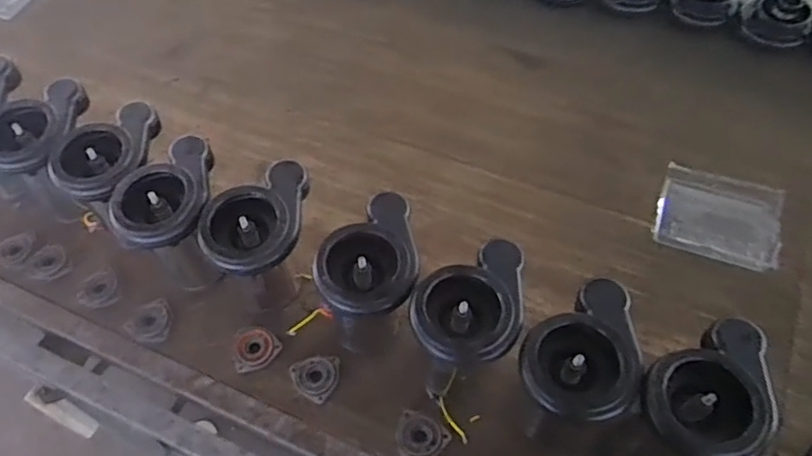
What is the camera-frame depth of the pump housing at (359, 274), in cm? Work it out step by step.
Edges: (405, 199), (343, 345)
True size across the line of sight ≈ 20.9 cm
Size in the image = √((405 - 343)² + (345 - 199)²) = 159 px
Focal length ≈ 610 px
Distance from the camera = focal length × true size / size in the image = 610 × 20.9 / 159 = 80.2 cm
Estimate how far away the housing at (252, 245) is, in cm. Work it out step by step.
Edges: (272, 163), (271, 310)
True size across the line of sight ≈ 20.2 cm
Size in the image = √((272 - 271)² + (310 - 163)²) = 147 px
Distance from the camera = focal length × true size / size in the image = 610 × 20.2 / 147 = 83.8 cm
